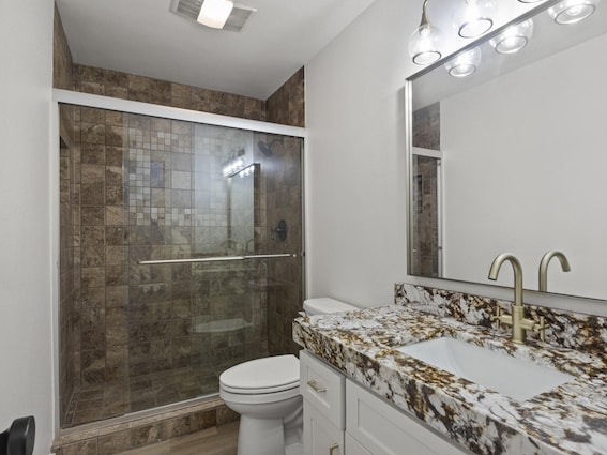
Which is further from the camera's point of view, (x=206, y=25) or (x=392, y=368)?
(x=206, y=25)

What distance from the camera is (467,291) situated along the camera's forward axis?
1343 mm

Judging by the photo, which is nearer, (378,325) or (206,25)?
(378,325)

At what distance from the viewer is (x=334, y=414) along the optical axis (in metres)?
1.07

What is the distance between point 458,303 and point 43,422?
187 cm

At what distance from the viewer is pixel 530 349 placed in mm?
961

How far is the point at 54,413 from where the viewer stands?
6.10ft

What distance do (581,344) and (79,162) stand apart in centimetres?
291

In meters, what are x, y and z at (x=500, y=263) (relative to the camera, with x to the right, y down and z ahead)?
(0.57, 0.11, 0.98)

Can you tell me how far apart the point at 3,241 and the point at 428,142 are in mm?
1540

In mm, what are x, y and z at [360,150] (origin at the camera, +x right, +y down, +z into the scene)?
(331, -446, 1997)

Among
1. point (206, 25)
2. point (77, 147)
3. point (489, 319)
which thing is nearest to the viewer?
point (489, 319)

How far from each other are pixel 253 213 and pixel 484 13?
175cm

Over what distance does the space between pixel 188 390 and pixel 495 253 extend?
199 centimetres

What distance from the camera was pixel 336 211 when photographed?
2250mm

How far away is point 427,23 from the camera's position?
1.33m

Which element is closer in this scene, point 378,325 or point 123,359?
point 378,325

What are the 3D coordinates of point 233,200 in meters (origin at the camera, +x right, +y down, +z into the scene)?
(-0.47, -0.18, 2.40)

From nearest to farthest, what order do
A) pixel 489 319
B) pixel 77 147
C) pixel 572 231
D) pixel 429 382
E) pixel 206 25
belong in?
1. pixel 429 382
2. pixel 572 231
3. pixel 489 319
4. pixel 206 25
5. pixel 77 147

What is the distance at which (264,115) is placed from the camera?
134 inches

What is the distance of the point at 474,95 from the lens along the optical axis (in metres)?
1.33

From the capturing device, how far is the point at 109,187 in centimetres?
248

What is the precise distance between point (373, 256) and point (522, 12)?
122cm
